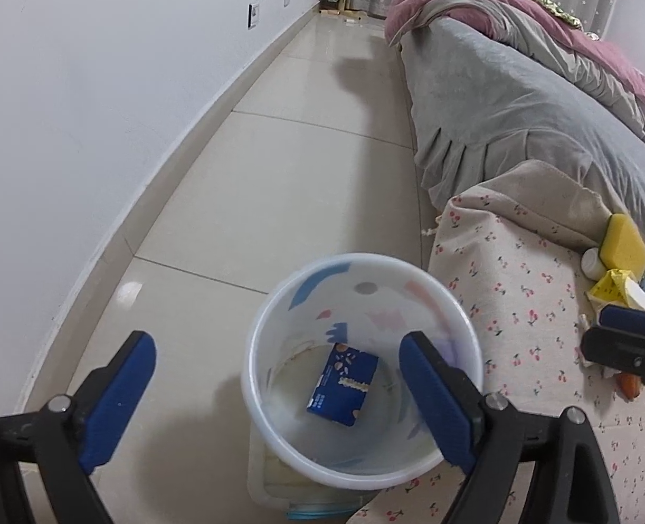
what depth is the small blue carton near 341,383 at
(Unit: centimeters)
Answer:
About 35.8 cm
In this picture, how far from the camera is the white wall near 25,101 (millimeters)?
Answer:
About 221 mm
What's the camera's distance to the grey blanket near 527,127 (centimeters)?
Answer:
About 30.7 cm
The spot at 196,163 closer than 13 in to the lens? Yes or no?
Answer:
No
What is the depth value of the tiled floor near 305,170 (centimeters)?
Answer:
About 79.3 cm
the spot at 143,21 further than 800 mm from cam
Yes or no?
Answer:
No
